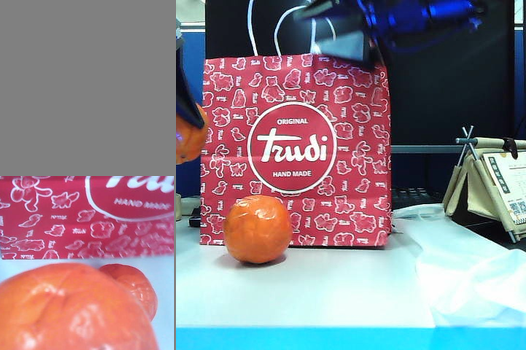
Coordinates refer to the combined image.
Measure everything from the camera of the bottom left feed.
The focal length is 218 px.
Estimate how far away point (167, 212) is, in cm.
19.9
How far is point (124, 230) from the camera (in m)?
0.219
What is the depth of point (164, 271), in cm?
29.5
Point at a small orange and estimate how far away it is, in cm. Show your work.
Position in the image: (134, 284)
Edges: (113, 264), (157, 307)
Apparent size = √((157 − 113)² + (307 − 264)²) = 62 px
True size ≈ 6.3 cm
Distance = focal length × true size ÷ apparent size = 218 × 6.3 ÷ 62 = 22.2 cm
